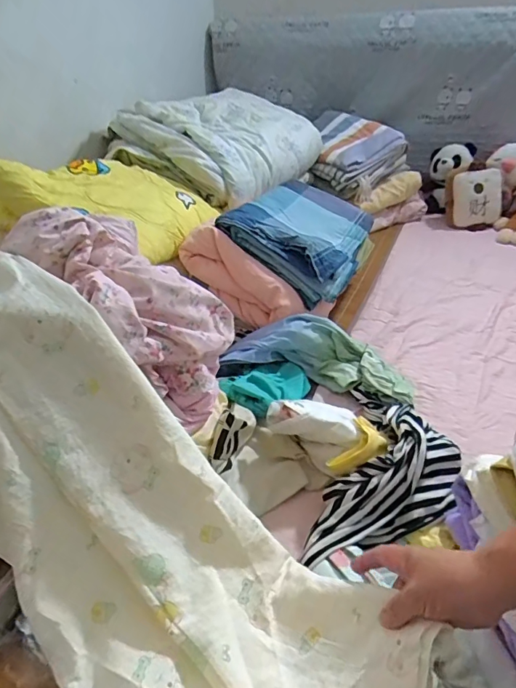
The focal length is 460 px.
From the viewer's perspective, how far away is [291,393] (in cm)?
84.9

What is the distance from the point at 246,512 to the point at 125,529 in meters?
0.144

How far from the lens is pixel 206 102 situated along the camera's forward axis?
4.351 feet

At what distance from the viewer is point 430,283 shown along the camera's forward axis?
1.216 meters

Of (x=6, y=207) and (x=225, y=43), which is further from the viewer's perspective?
(x=225, y=43)

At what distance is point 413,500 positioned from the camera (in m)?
0.652

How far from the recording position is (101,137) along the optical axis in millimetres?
1318

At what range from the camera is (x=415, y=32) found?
140.6 centimetres

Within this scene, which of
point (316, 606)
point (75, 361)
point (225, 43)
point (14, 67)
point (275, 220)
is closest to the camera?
point (316, 606)

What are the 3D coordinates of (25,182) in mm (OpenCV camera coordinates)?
(-427, -297, 846)

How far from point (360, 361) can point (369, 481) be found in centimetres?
32.6

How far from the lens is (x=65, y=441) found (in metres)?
0.518

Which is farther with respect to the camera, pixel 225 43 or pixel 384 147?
pixel 225 43

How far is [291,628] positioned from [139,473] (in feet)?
0.779

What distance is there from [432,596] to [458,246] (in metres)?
1.226

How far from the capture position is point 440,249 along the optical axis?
1.360 meters

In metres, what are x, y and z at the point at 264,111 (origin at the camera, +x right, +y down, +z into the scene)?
(0.020, -0.687, 1.361)

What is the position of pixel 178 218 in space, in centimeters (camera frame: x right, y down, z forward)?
(-17.2, -27.1, 99.4)

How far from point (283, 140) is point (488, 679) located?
1.225m

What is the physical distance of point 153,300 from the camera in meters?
0.615

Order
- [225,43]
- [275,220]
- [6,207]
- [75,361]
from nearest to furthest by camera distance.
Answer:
1. [75,361]
2. [6,207]
3. [275,220]
4. [225,43]

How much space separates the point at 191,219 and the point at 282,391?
0.460m
